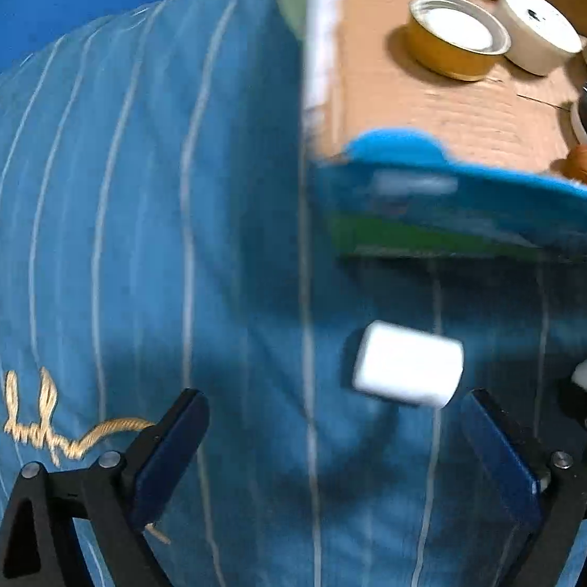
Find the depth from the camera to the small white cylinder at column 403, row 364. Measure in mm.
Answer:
I'd estimate 134 millimetres.
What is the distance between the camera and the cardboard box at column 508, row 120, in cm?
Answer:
The camera is 15.4 centimetres from the cardboard box at column 508, row 120.
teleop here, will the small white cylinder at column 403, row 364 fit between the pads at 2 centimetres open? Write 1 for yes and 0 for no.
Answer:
0
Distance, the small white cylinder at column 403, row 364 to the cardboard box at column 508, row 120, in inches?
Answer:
I'd say 6.2 inches.
